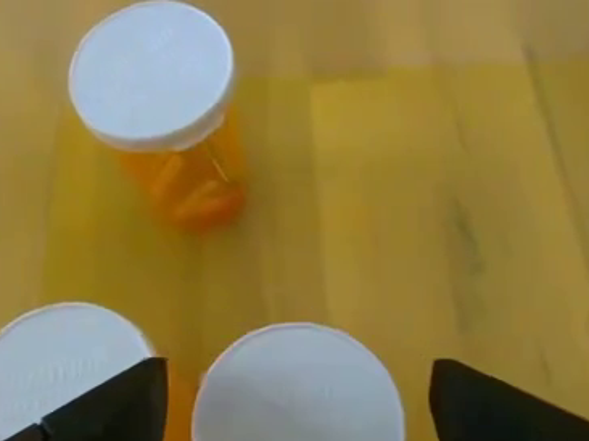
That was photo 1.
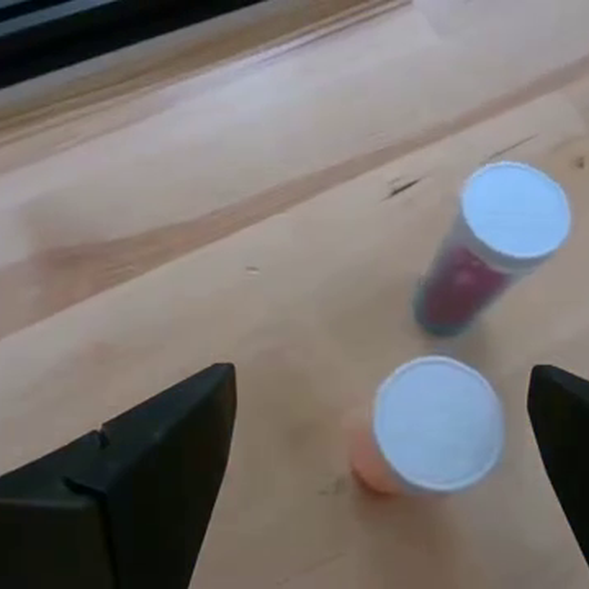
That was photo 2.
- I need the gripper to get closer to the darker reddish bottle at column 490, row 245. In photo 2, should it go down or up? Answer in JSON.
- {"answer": "up"}
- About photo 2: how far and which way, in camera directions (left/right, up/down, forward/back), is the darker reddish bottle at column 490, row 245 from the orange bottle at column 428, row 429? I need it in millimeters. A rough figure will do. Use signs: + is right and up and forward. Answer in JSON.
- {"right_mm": 17, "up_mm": 37, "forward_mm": 19}
